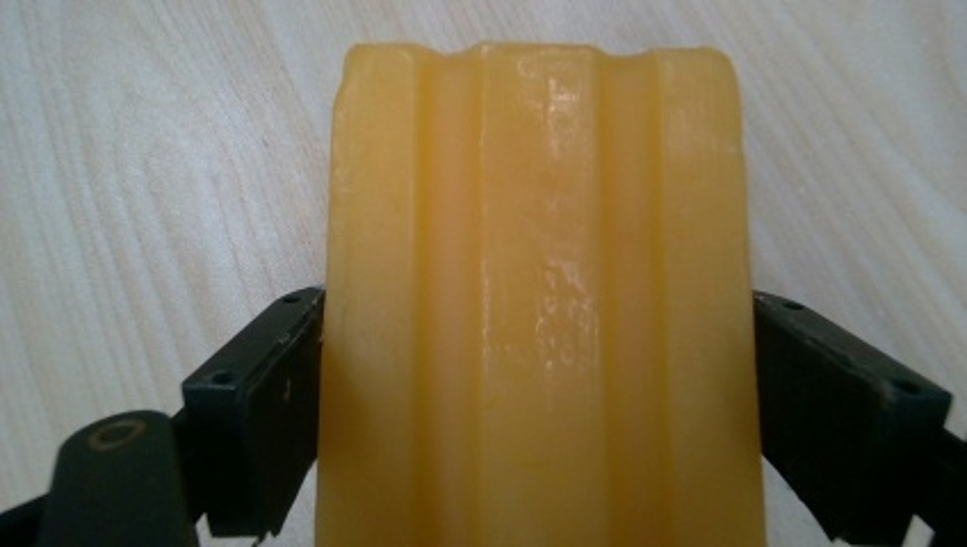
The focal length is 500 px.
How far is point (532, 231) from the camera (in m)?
0.08
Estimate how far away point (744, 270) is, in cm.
7.7
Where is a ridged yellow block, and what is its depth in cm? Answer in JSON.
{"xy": [541, 418], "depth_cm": 7.2}
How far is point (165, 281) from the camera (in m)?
0.11
